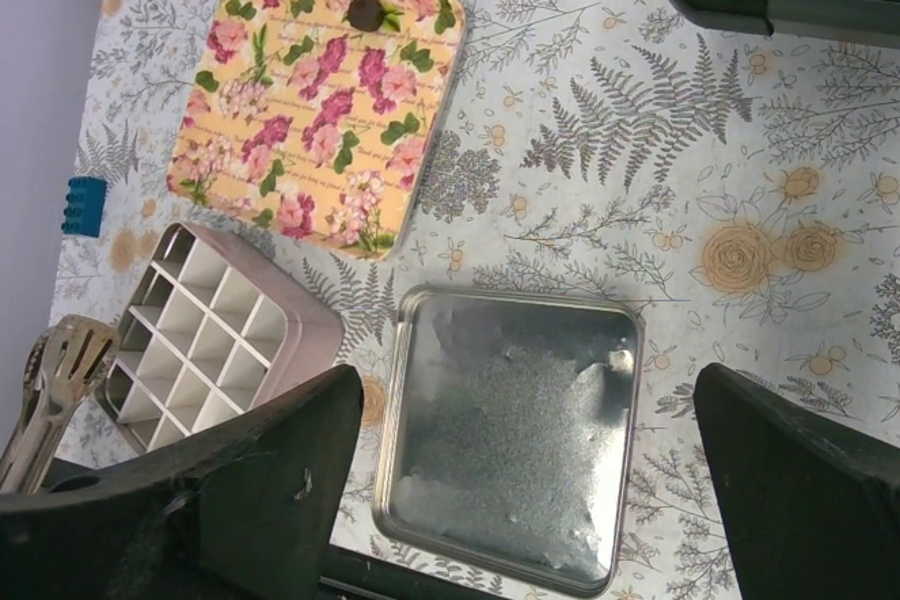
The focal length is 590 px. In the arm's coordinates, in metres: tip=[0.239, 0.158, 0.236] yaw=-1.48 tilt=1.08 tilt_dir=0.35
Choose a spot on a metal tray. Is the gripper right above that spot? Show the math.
Metal tray: at (502, 462)
Where the gripper would land: (694, 384)
Error right in the picture ≈ -0.131 m
Error up in the picture ≈ -0.052 m
Picture right, in the arm's axes = (cos(yaw), sin(yaw)) = (cos(-1.48), sin(-1.48)) = (0.091, -0.996)
Picture up, in the arm's axes = (-sin(yaw), cos(yaw)) = (0.996, 0.091)
Move = error right * picture right + error up * picture up = -0.131 * (0.091, -0.996) + (-0.052) * (0.996, 0.091) = (-0.064, 0.126) m
Goal = tip + move = (0.239, 0.158) + (-0.064, 0.126) = (0.175, 0.284) m
Length of the move = sqrt((-0.064)^2 + 0.126^2) = 0.141 m
Lined up (within 0.02 m)? 0.141 >= 0.02, so no
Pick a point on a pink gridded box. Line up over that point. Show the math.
Pink gridded box: at (231, 335)
Where the gripper would land: (694, 384)
Error right in the picture ≈ -0.337 m
Error up in the picture ≈ 0.039 m
Picture right, in the arm's axes = (cos(yaw), sin(yaw)) = (cos(-1.48), sin(-1.48)) = (0.091, -0.996)
Picture up, in the arm's axes = (-sin(yaw), cos(yaw)) = (0.996, 0.091)
Move = error right * picture right + error up * picture up = -0.337 * (0.091, -0.996) + 0.039 * (0.996, 0.091) = (0.008, 0.339) m
Goal = tip + move = (0.239, 0.158) + (0.008, 0.339) = (0.247, 0.497) m
Length of the move = sqrt(0.008^2 + 0.339^2) = 0.339 m
Lined up before the move (within 0.02 m)? 0.339 >= 0.02, so no
